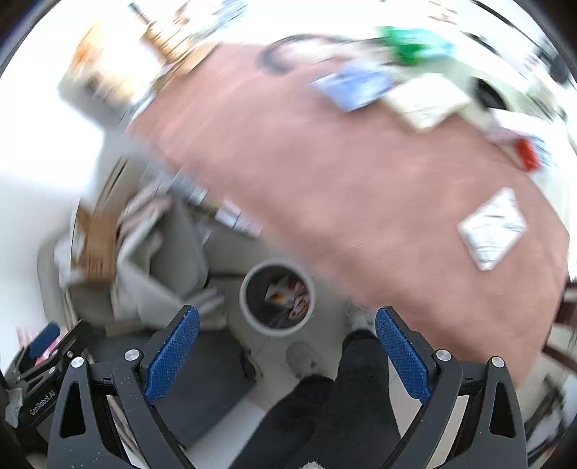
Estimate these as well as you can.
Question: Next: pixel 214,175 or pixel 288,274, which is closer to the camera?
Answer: pixel 214,175

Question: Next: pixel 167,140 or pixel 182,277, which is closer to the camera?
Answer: pixel 167,140

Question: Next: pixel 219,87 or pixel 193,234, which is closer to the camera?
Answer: pixel 219,87

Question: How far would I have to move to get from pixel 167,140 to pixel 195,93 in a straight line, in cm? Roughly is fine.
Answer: 11

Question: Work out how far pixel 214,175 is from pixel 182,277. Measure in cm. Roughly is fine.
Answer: 43

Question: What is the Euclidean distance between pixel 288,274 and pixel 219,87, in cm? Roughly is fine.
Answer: 66

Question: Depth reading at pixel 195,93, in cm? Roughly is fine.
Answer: 32

